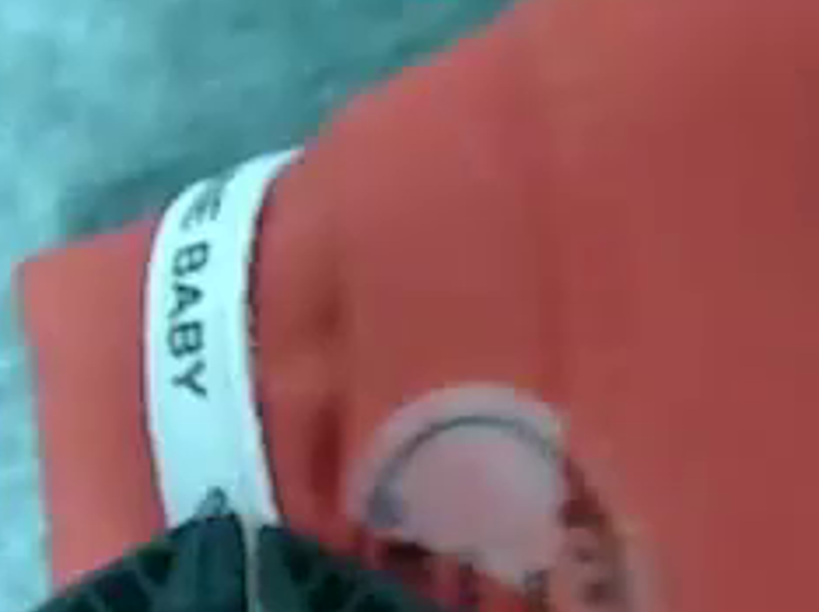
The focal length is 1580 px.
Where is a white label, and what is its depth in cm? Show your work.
Pixel: (201, 330)
Edge pixels: (203, 507), (225, 172)
Size in the image = sqrt((225 - 203)^2 + (507 - 172)^2) = 336 px
Actual size ≈ 2.7 cm
Depth = focal length * actual size / size in the image = 1580 * 2.7 / 336 = 12.7 cm
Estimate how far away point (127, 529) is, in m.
0.128
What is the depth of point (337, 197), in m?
0.121
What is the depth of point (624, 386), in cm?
12.3
